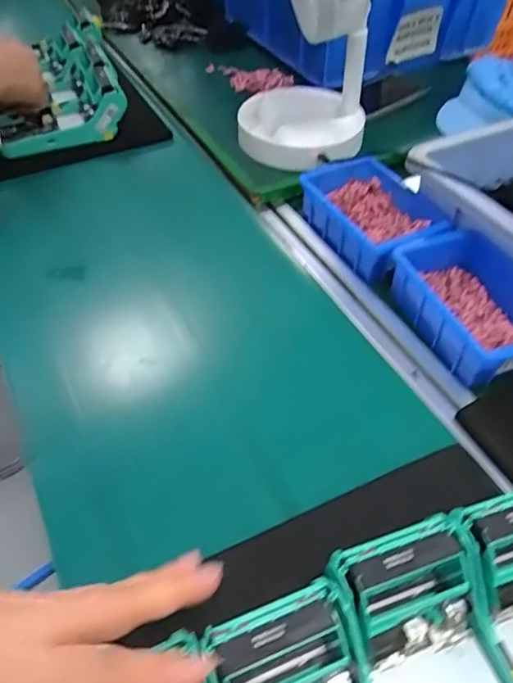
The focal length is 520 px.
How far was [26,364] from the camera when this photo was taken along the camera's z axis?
989 mm

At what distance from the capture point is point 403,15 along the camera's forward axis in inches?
26.96

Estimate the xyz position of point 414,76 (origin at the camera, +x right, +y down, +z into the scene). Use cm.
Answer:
(23.8, -40.1, 78.0)

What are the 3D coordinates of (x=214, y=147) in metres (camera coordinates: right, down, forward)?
(-0.059, -0.273, 0.724)

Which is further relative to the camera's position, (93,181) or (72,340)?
(72,340)

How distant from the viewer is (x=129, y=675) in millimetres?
216

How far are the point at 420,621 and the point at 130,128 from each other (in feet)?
2.278

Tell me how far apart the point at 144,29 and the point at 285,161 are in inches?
18.04

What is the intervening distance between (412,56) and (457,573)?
0.737m

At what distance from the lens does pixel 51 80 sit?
75.4cm

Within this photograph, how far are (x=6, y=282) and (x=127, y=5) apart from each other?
0.533 m

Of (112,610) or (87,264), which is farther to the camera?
(87,264)

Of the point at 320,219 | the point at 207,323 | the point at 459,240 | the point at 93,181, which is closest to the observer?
the point at 459,240

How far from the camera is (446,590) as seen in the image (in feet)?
0.914

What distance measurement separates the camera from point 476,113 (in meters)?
0.631

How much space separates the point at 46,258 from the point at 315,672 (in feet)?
2.267

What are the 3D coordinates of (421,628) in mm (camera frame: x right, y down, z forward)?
(92, 159, 286)

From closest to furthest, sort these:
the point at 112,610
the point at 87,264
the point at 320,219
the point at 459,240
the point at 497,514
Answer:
the point at 112,610 → the point at 497,514 → the point at 459,240 → the point at 320,219 → the point at 87,264

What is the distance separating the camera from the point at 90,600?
23.7 cm

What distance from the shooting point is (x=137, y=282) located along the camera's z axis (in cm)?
90.6

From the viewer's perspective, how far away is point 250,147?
0.650 m

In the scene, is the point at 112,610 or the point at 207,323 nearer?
the point at 112,610

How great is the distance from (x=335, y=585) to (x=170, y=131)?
1.990ft
